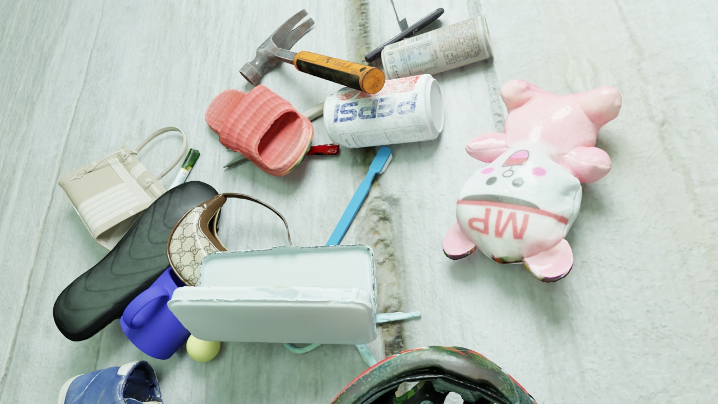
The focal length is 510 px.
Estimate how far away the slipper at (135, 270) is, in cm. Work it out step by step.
Edges: (62, 334), (212, 186)
Actual size across the view ≈ 29.0 cm
Size in pixels = √((212 - 62)² + (334 - 186)²) = 211 px
Depth = focal length × actual size / size in pixels = 510 × 29.0 / 211 = 70.1 cm
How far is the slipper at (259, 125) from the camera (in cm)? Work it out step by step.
Edges: (215, 97), (304, 156)
Actual size across the view ≈ 15.1 cm
Size in pixels = √((304 - 215)² + (156 - 97)²) = 107 px
Depth = focal length × actual size / size in pixels = 510 × 15.1 / 107 = 72.0 cm
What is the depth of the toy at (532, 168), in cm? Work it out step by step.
Edges: (589, 90), (543, 281)
Actual size across the view ≈ 20.3 cm
Size in pixels = √((589 - 543)² + (281 - 90)²) = 196 px
Depth = focal length × actual size / size in pixels = 510 × 20.3 / 196 = 52.8 cm
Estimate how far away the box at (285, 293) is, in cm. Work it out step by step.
Edges: (169, 300), (375, 299)
Actual size across the view ≈ 22.6 cm
Size in pixels = √((375 - 169)² + (300 - 299)²) = 206 px
Depth = focal length × actual size / size in pixels = 510 × 22.6 / 206 = 56.0 cm
